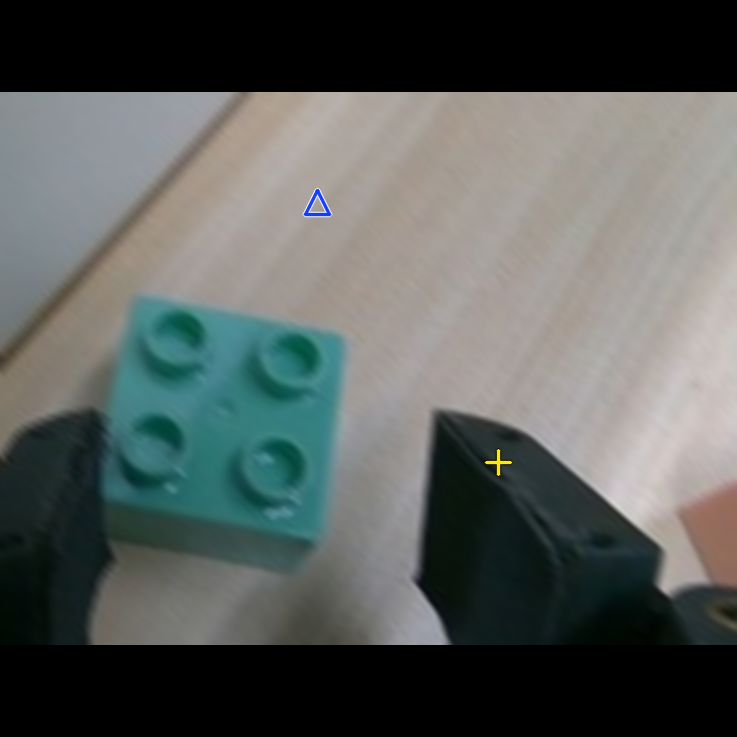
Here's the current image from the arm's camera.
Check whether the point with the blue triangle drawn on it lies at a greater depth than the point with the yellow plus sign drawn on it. Yes
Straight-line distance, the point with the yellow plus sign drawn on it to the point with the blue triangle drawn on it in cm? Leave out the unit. 8.0
